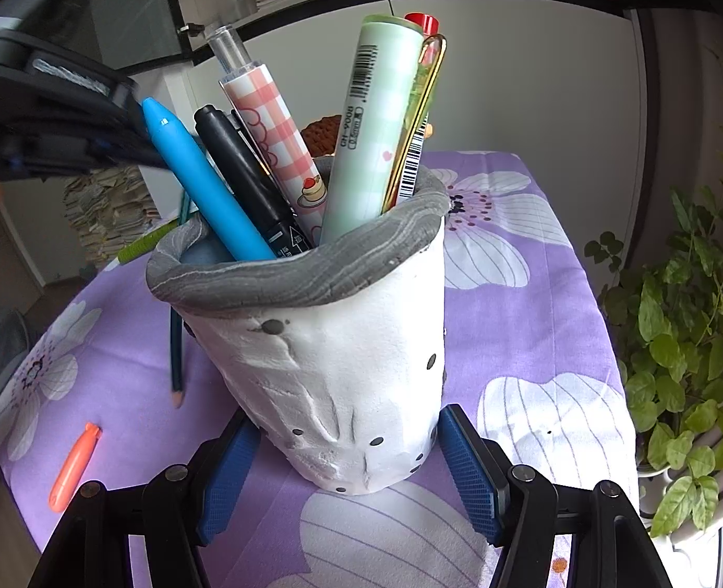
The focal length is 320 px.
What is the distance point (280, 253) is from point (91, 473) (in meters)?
0.183

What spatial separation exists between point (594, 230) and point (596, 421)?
723 millimetres

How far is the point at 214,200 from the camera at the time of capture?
0.246ft

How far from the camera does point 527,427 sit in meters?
0.109

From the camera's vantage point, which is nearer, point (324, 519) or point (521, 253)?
point (324, 519)

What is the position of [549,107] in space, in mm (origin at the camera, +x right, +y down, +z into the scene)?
(378, -385, 491)

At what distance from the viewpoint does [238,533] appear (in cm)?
9.3

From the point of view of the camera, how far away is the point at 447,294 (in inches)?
7.28

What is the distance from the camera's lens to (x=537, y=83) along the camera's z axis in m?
0.468

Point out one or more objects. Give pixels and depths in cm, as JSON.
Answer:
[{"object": "cup", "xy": [332, 365], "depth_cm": 6.2}]

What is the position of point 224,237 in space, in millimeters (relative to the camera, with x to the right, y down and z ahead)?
(-36, -15, 78)

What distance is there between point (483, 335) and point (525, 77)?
0.611 meters

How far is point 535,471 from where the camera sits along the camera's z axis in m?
0.068

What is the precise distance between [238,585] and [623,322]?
0.536m

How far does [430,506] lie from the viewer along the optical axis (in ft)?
0.311

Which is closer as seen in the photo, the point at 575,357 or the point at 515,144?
the point at 575,357

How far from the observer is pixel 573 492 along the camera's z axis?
0.202ft

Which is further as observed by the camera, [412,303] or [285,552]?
[285,552]
